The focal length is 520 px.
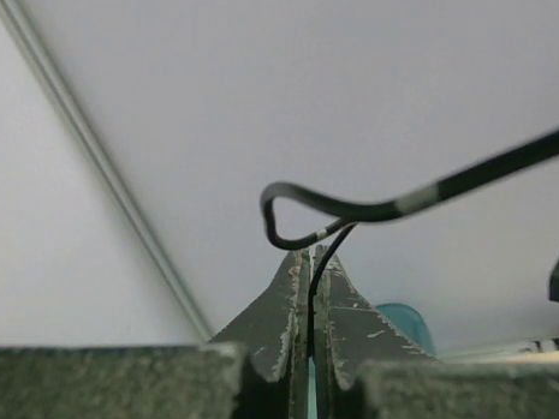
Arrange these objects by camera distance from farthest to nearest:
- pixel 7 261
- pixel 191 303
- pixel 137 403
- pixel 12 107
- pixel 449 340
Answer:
pixel 191 303 > pixel 449 340 > pixel 12 107 > pixel 7 261 > pixel 137 403

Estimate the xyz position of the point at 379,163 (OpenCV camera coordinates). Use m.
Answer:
(0.165, -0.075, 0.845)

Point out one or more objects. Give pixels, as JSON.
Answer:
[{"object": "cable", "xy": [360, 210]}]

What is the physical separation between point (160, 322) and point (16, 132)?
0.44m

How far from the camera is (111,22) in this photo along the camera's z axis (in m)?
0.84

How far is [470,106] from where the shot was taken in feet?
2.49

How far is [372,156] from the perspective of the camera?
2.762ft

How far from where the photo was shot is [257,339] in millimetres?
83

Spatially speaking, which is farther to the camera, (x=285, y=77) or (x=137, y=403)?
(x=285, y=77)

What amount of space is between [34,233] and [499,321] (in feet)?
2.66

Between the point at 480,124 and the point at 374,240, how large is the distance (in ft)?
0.91

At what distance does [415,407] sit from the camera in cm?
3.1

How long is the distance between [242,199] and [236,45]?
278mm

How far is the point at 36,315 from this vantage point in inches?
31.29

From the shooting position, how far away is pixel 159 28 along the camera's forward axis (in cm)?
82.6

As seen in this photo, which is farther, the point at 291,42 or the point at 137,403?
the point at 291,42

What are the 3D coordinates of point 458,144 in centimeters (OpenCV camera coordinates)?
(28.2, -10.2, 79.5)

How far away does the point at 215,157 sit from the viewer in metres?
0.92
